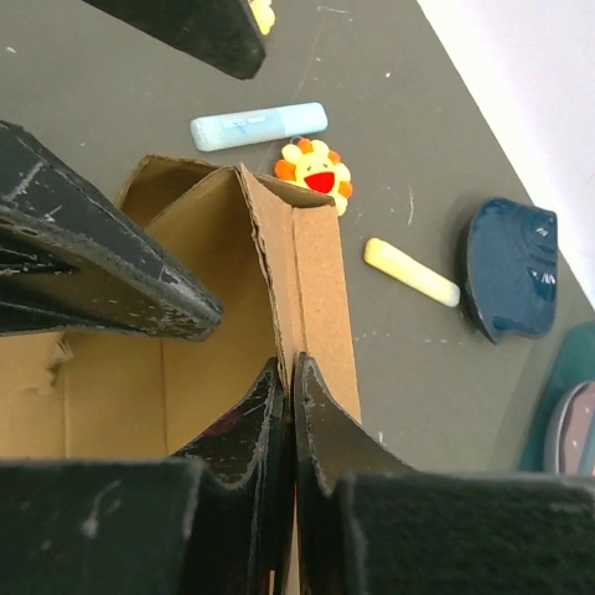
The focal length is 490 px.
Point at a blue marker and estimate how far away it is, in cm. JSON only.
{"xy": [226, 130], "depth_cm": 34.3}
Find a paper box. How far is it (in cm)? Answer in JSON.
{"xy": [36, 396], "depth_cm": 24.6}
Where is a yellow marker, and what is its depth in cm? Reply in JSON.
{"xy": [381, 254], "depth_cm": 41.5}
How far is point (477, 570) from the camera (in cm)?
2.9
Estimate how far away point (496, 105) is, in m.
0.576
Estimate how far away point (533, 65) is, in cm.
52.9
